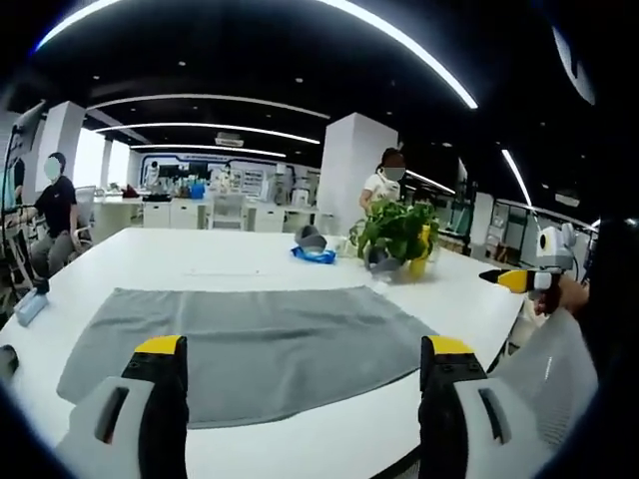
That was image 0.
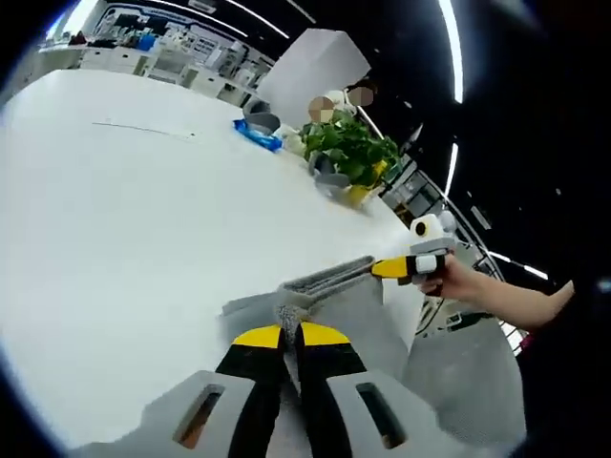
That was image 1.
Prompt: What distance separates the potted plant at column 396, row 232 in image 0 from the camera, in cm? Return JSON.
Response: {"value_cm": 74.6}

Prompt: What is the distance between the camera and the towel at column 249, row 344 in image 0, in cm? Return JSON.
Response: {"value_cm": 30.8}

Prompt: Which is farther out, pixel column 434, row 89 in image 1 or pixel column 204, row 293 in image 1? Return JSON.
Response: {"value": "pixel column 434, row 89 in image 1"}

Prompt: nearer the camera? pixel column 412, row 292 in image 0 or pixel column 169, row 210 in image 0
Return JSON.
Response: {"value": "pixel column 412, row 292 in image 0"}

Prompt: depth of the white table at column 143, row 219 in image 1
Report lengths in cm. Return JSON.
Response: {"value_cm": 16.2}

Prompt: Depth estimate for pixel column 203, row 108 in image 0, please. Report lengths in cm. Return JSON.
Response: {"value_cm": 341.9}

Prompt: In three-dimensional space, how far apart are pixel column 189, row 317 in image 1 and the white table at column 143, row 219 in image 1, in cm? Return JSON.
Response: {"value_cm": 11.1}

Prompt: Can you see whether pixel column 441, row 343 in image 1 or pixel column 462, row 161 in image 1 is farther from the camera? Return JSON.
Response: {"value": "pixel column 462, row 161 in image 1"}

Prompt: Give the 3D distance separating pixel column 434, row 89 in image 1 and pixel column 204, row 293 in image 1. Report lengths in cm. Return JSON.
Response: {"value_cm": 392.0}

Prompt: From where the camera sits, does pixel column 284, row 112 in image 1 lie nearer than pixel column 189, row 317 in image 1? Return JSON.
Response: {"value": false}

